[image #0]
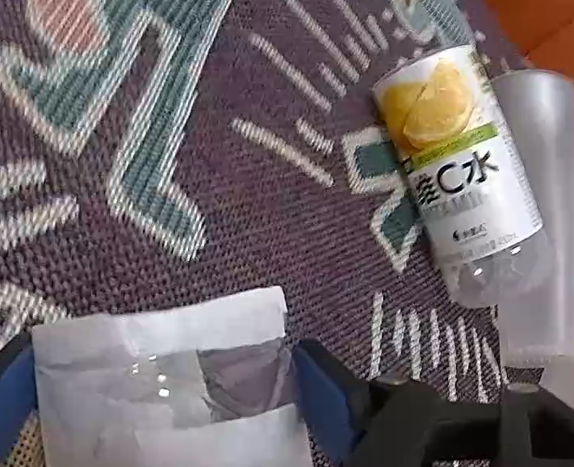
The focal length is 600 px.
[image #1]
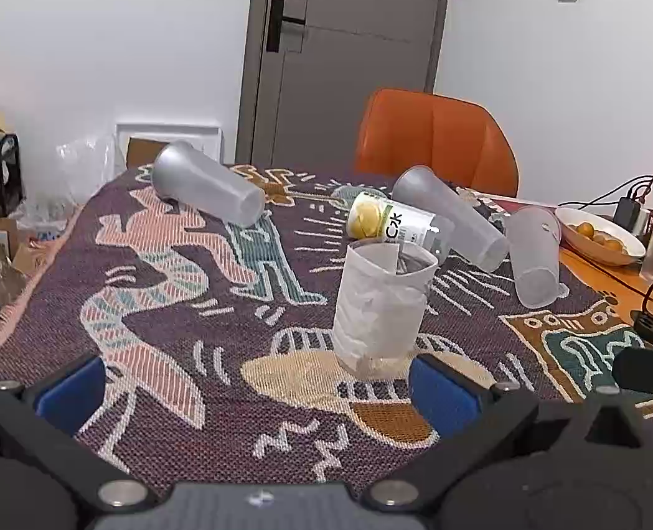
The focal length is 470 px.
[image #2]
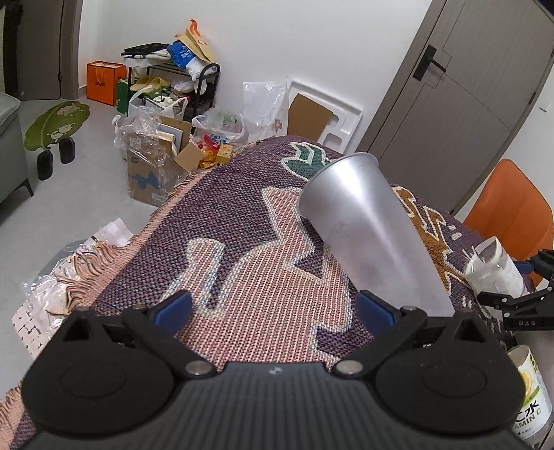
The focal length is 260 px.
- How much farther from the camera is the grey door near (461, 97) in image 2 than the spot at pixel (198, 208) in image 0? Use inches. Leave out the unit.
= 32.5
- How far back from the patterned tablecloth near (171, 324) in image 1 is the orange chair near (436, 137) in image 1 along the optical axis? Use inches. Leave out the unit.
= 30.5
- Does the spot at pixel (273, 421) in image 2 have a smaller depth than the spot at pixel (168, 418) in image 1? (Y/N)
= Y
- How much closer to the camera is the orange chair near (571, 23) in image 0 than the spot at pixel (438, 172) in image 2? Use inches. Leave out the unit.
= 22.8
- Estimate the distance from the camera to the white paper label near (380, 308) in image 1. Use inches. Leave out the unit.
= 13.1
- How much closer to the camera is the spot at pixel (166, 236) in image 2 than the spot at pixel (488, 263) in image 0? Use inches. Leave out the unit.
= 4.0
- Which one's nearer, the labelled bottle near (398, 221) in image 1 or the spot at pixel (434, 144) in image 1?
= labelled bottle near (398, 221) in image 1
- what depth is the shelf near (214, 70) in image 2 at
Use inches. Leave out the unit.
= 51.6
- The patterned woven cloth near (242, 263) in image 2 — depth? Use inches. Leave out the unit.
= 7.5
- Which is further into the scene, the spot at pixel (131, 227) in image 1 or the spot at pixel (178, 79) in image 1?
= spot at pixel (178, 79) in image 1
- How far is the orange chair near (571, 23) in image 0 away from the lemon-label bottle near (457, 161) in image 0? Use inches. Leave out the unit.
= 27.2
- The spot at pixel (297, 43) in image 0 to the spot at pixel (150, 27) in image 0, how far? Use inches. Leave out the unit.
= 3.6
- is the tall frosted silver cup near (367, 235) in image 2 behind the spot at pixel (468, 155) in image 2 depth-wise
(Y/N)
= N
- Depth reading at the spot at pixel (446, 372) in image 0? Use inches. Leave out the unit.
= 12.2
